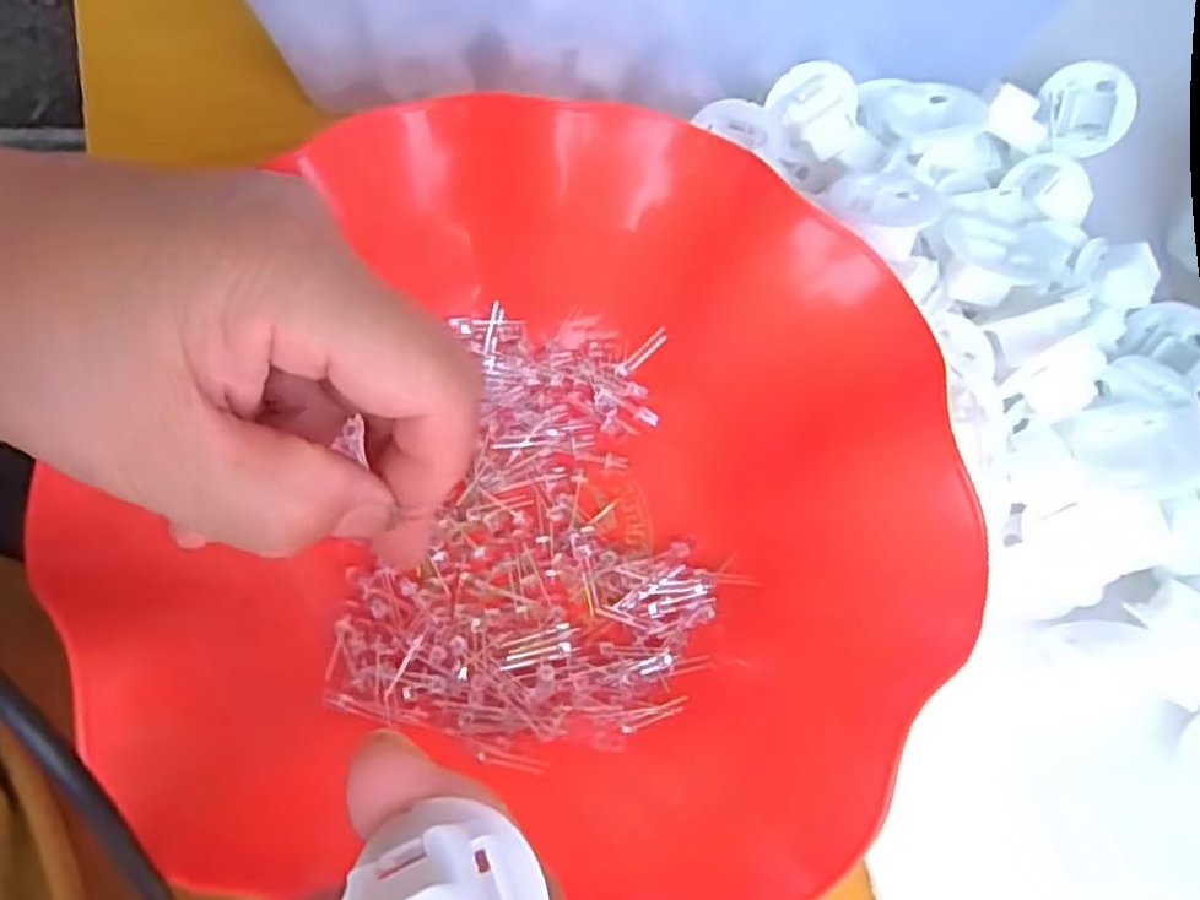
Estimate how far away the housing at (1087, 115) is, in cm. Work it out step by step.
Edge pixels: (1039, 109), (1137, 109)
True size ≈ 3.6 cm
Size in the image = 1137 - 1039 = 98 px
Focal length ≈ 880 px
Distance = focal length × true size / size in the image = 880 × 3.6 / 98 = 32.3 cm
